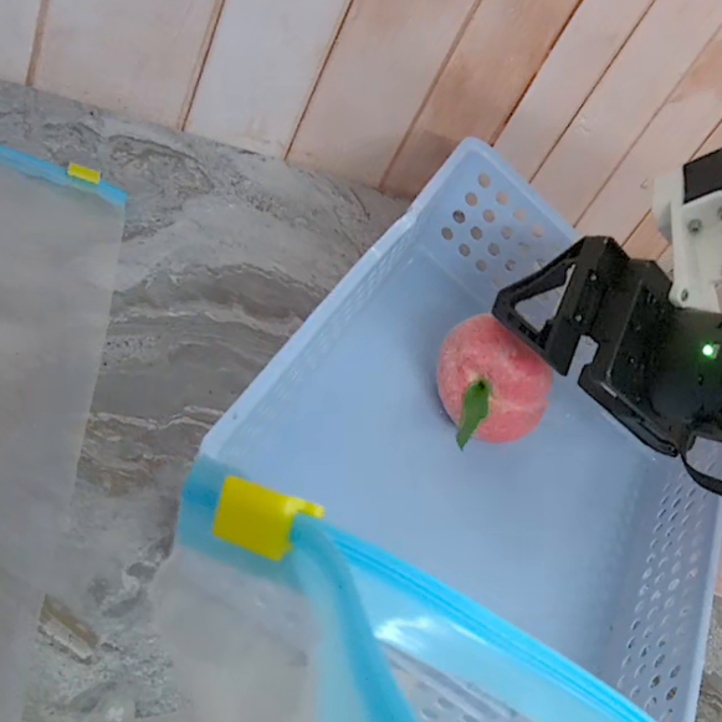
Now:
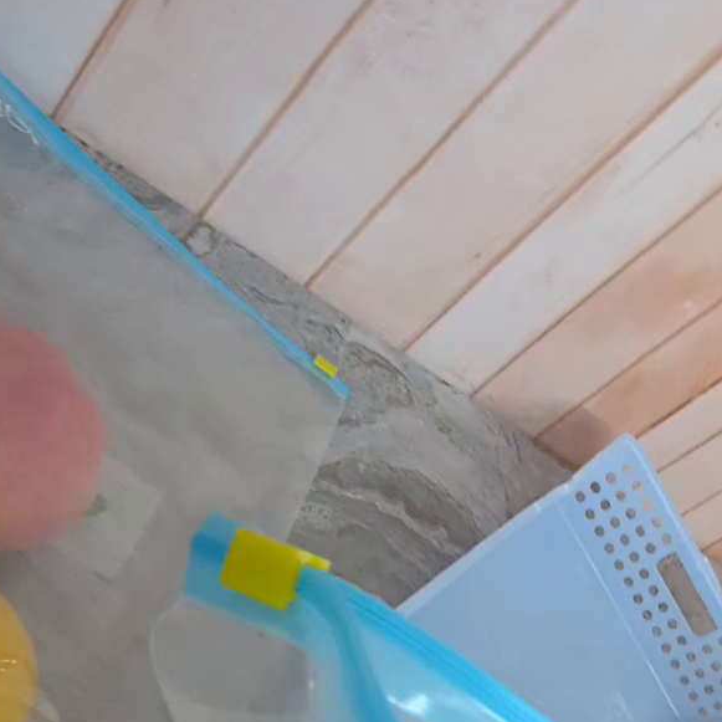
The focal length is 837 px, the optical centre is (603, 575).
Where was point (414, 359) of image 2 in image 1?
[198, 134]
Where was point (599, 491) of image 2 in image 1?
[465, 219]
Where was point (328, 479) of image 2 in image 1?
[137, 303]
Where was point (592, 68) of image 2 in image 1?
out of view
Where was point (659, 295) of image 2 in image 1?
out of view
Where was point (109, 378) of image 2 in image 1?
out of view
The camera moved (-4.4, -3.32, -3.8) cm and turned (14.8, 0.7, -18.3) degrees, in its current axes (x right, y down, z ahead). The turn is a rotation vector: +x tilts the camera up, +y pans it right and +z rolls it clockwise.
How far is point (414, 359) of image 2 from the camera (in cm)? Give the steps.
In image 1: (198, 134)
Lens distortion: small, but non-square pixels can throw off triangulation
Estimated depth ≈ 57.3 cm
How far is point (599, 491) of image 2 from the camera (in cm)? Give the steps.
In image 1: (465, 219)
Lens distortion: small, but non-square pixels can throw off triangulation
Estimated depth ≈ 61.4 cm
